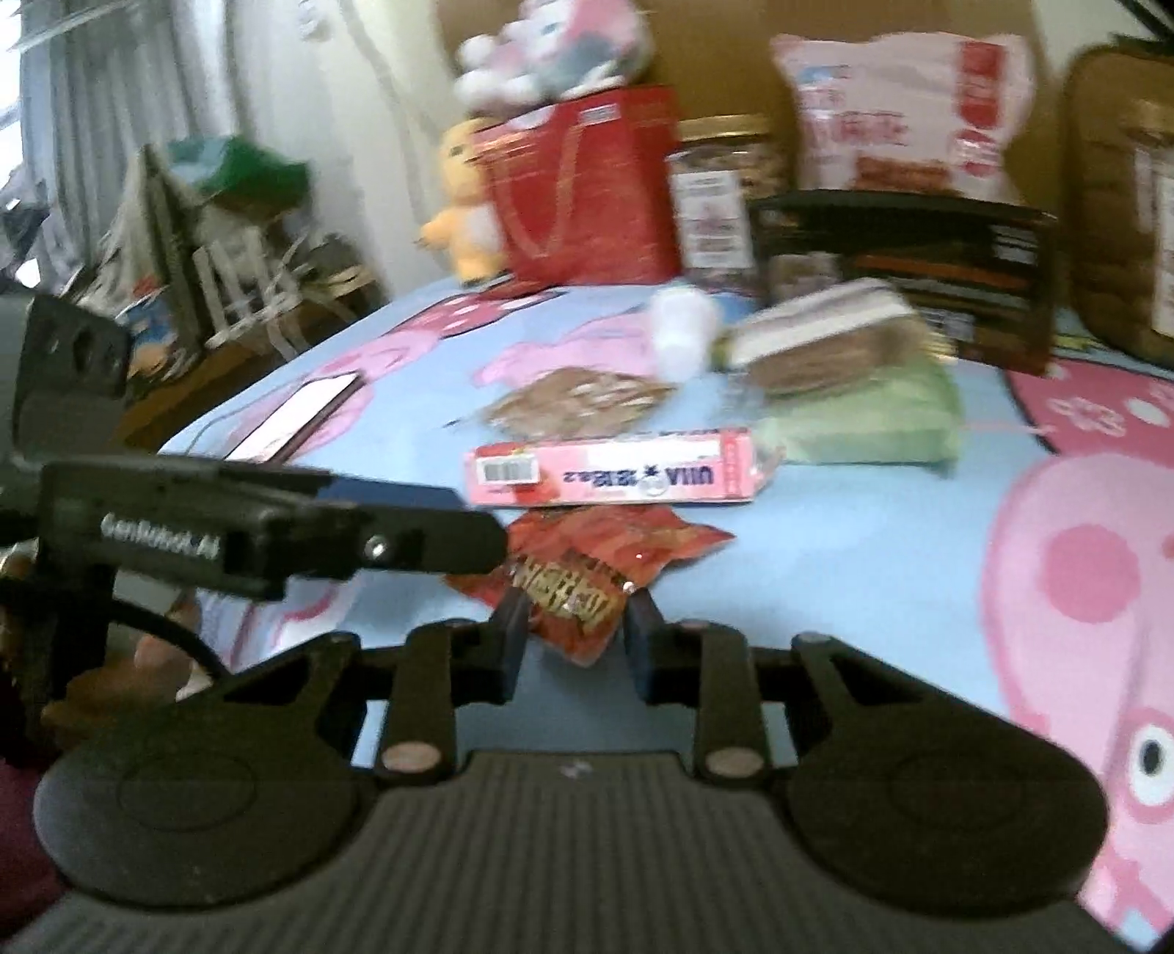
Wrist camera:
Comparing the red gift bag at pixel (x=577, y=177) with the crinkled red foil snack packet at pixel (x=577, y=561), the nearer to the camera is the crinkled red foil snack packet.
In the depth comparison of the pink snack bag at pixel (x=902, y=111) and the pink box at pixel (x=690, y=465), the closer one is the pink box.
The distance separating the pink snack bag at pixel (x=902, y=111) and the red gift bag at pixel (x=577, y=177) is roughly 31 cm.
